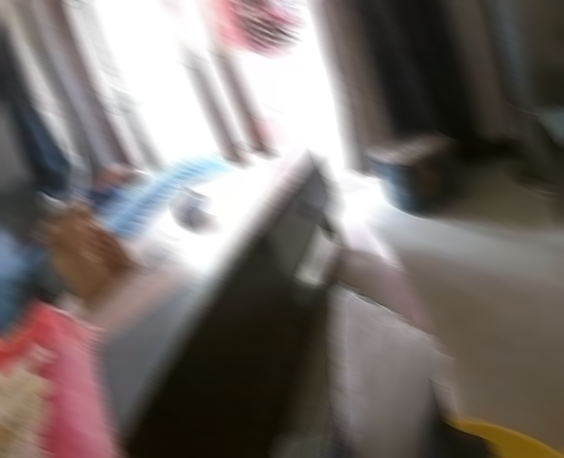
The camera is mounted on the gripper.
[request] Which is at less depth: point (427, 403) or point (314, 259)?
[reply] point (427, 403)
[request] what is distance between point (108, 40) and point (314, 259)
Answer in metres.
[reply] 2.14
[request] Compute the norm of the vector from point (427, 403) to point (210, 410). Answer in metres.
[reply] 0.70
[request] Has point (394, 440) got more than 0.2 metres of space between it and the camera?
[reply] No
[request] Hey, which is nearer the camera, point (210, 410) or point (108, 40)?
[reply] point (210, 410)
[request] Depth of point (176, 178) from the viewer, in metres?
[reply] 2.05
